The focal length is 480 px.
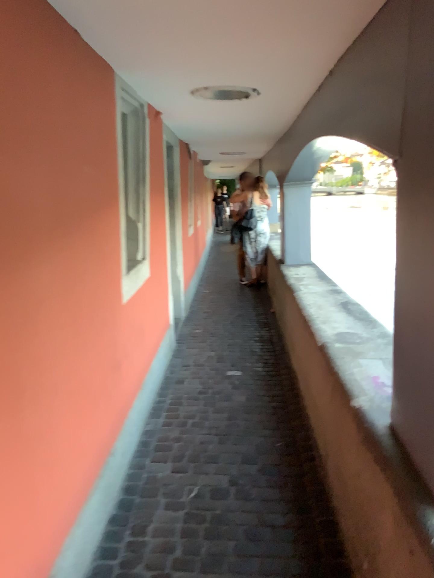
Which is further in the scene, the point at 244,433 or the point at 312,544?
the point at 244,433

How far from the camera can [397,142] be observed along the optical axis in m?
1.42

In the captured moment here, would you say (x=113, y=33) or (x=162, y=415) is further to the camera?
(x=162, y=415)

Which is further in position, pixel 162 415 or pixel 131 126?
pixel 162 415

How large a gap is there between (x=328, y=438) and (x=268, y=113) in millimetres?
2231

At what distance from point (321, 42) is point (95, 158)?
1020 millimetres

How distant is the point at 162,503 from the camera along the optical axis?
7.04 ft

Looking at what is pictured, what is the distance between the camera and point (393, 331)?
154 cm

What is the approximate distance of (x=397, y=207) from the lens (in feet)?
4.72

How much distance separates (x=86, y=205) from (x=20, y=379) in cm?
82

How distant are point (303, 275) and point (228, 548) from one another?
275cm

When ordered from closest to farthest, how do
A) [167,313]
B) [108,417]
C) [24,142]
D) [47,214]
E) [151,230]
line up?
[24,142], [47,214], [108,417], [151,230], [167,313]

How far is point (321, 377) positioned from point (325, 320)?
44 cm

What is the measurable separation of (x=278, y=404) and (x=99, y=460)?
1451 millimetres

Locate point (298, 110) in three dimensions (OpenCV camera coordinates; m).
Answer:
(0.56, -1.17, 3.26)

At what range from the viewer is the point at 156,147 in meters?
3.51

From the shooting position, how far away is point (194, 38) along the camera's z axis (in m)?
1.83

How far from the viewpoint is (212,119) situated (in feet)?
12.4

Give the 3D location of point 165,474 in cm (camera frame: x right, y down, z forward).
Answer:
(-25, 95, 237)

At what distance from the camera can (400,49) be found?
136 centimetres

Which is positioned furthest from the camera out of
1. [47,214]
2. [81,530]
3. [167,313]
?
[167,313]

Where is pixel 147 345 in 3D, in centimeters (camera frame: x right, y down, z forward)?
(-48, 43, 330)

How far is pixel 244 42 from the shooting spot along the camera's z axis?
190 centimetres
